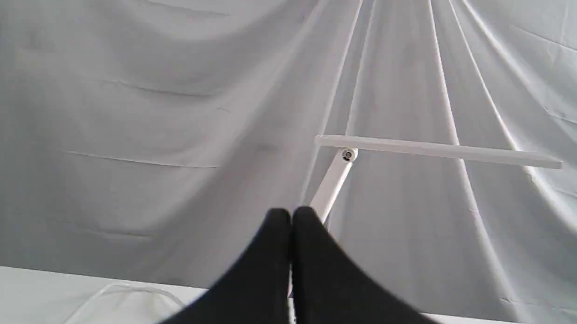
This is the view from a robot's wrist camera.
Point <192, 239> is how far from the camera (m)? 1.516 m.
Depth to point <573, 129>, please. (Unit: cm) 159.2 cm.
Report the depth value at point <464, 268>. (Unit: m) 1.538 m.
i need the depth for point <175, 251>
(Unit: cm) 152.0 cm.
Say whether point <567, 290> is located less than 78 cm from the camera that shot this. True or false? False.
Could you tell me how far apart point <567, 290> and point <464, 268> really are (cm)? 48.3 cm.
